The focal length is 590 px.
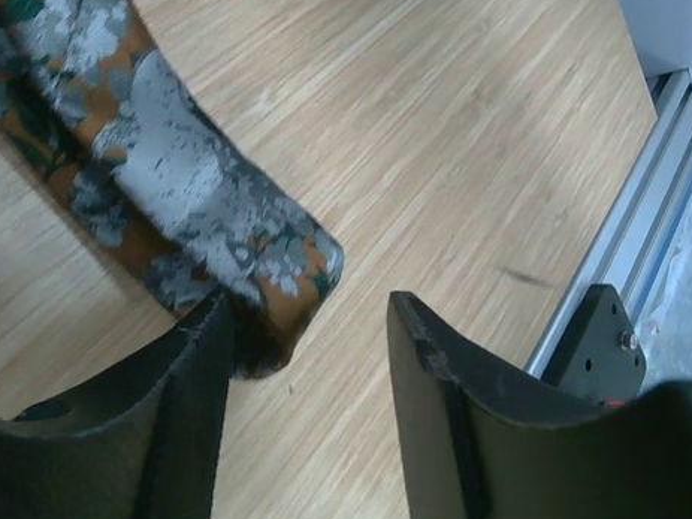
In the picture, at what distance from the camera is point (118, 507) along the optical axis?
6.5 centimetres

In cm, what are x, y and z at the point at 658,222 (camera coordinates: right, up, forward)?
(20.2, 2.4, 38.3)

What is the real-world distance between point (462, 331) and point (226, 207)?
0.132m

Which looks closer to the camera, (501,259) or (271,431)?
(271,431)

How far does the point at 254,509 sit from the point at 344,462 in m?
0.037

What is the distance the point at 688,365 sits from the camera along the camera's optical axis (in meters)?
0.406

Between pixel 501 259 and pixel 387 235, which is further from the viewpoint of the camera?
pixel 501 259

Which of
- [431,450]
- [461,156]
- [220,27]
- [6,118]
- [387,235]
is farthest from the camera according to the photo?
[461,156]

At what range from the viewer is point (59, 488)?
1.98 inches

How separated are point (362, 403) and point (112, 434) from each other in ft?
0.504

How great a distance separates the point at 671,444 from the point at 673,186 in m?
0.420

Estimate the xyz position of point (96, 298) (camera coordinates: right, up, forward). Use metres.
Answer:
(-0.064, -0.010, 0.149)

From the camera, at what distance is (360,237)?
0.212 metres

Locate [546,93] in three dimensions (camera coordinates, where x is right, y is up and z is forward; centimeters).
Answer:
(10.3, 8.5, 30.1)

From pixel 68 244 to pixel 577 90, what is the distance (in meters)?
0.283

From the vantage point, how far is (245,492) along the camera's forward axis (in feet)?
0.585

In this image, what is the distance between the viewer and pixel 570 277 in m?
0.313

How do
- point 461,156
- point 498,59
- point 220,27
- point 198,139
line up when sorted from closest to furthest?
point 198,139
point 220,27
point 461,156
point 498,59

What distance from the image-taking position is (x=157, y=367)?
9.5 centimetres

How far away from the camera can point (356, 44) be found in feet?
0.692

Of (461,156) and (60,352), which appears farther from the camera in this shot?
(461,156)

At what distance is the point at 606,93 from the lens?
1.144 ft

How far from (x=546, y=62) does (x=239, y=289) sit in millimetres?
226
